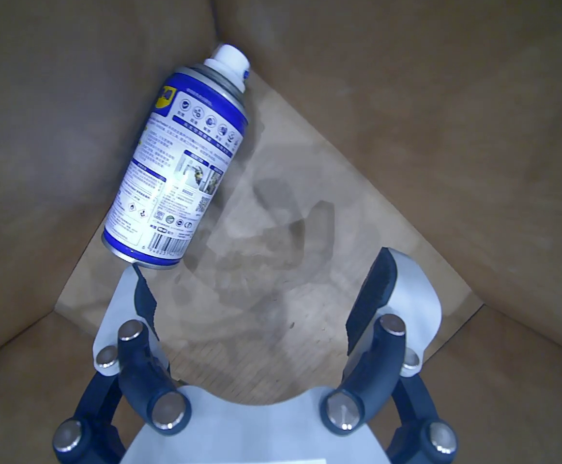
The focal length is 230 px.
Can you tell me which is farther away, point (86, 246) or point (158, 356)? Probably point (86, 246).
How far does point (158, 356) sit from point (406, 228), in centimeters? approx 18.0 cm
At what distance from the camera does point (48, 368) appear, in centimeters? Looks like 15.4 cm.
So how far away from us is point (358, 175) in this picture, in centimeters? About 17.0 cm from the camera.
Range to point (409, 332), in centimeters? Around 7.4 cm.
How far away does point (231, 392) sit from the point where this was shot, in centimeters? 19.3 cm, roughly.
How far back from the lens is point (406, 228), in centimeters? Maybe 18.3 cm.
